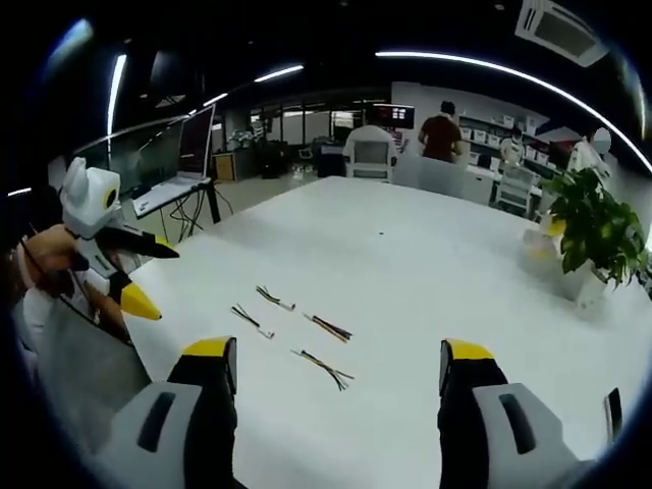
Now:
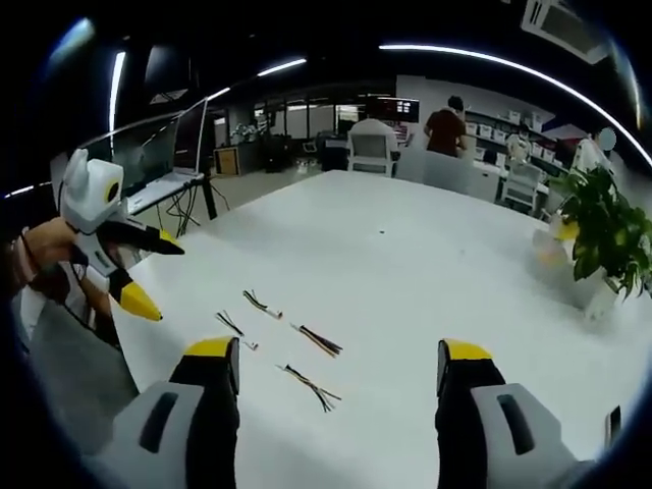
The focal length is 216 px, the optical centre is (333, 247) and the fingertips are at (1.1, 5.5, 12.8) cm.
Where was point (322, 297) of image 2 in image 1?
[330, 291]
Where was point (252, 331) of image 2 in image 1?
[267, 322]
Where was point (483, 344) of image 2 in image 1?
[484, 344]
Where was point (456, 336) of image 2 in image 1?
[458, 336]
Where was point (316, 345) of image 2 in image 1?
[328, 332]
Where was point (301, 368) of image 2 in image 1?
[315, 352]
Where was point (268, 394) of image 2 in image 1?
[285, 377]
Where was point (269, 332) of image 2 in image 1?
[284, 322]
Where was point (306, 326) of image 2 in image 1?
[318, 316]
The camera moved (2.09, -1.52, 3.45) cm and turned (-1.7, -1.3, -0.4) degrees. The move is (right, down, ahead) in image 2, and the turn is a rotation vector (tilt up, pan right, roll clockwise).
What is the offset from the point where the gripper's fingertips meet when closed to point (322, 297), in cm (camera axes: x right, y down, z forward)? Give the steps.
Match in image 1: (330, 291)
Lens distortion: small
With the camera's turn undone = (330, 291) rotated by (1.7, 1.3, 0.4) degrees = (335, 284)
Parallax in x = 335 - 322 = 13 px
Pixels from centre = 335 - 333 = 2 px
Depth = (focal length * move right - pixels from centre * move ahead) / parallax = (216 * 2.09 - 2 * 3.45) / 13 = (451.44 - 6.9) / 13 = 444.54 / 13 = 34.2 cm
Right of the camera ~ -1.8 cm
Down from the camera ~ 8.2 cm
From the fingertips = (right, down, depth) - fingertips = (-1.8, 8.2, 34.2) - (1.1, 5.5, 12.8) = (-2.9, 2.7, 21.4) cm
If I closed now, would that point be between the fingertips? no
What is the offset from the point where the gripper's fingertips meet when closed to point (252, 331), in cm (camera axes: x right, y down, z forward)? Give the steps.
Match in image 1: (267, 322)
Lens distortion: too large to triangulate
Depth by eye ~ 28.2 cm
Right of the camera ~ -11.9 cm
Down from the camera ~ 12.4 cm
From the fingertips = (right, down, depth) - fingertips = (-11.9, 12.4, 28.2) - (1.1, 5.5, 12.8) = (-13.0, 6.9, 15.4) cm
If I closed now, would that point be between the fingertips? no
